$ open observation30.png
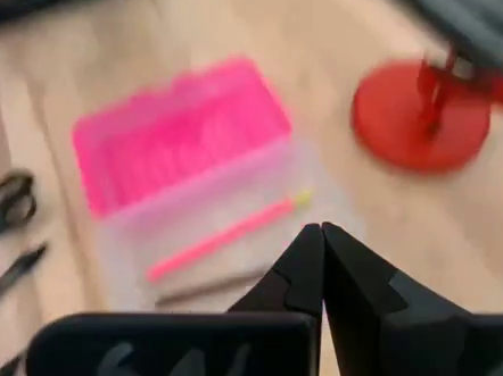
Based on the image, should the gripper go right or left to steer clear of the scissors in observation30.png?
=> Right.
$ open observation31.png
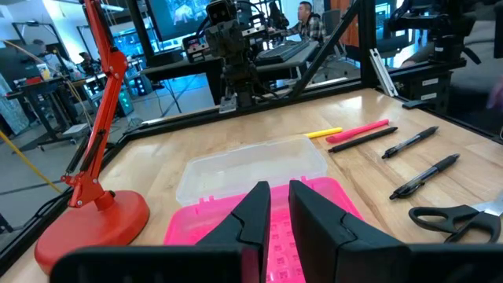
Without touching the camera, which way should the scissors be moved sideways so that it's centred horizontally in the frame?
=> Left.
